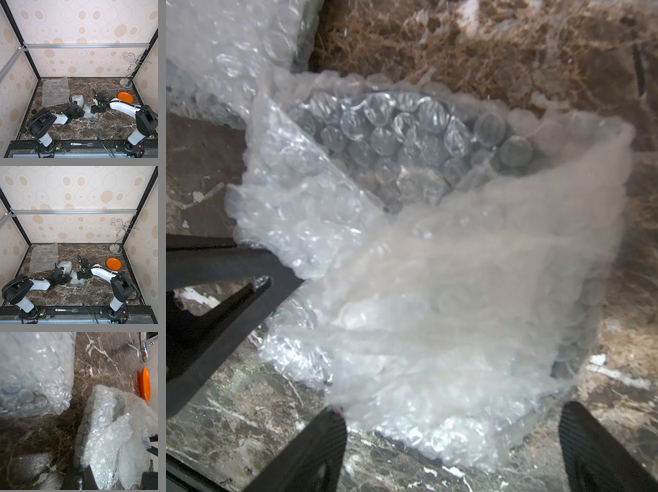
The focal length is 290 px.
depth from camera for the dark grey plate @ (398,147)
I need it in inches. 3.8
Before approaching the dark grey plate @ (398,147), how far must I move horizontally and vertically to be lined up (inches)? 0.7 left; 2.9 up
